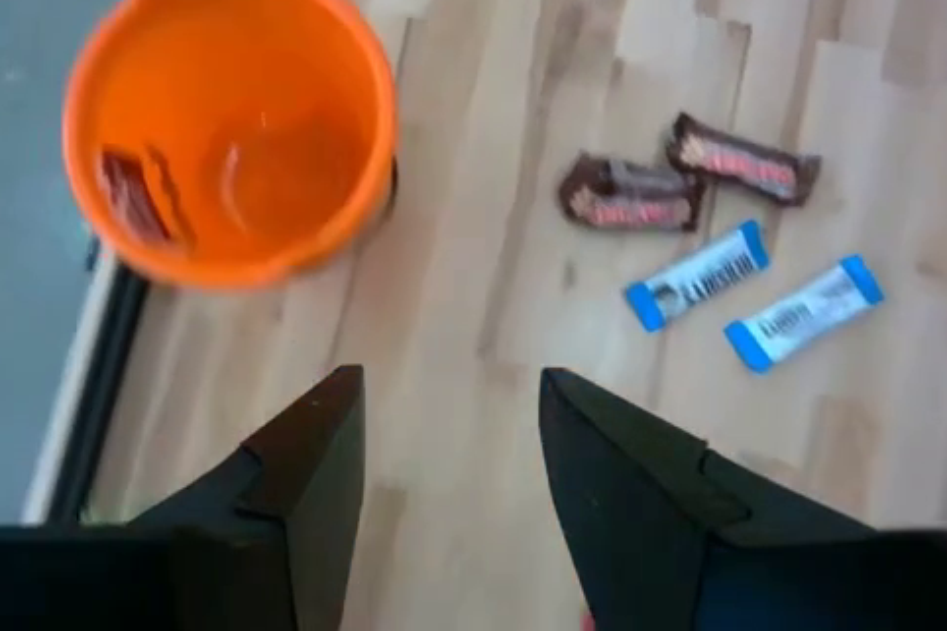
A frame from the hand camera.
The distance from the fingertips to the brown candy at column 712, row 152 is 0.369m.
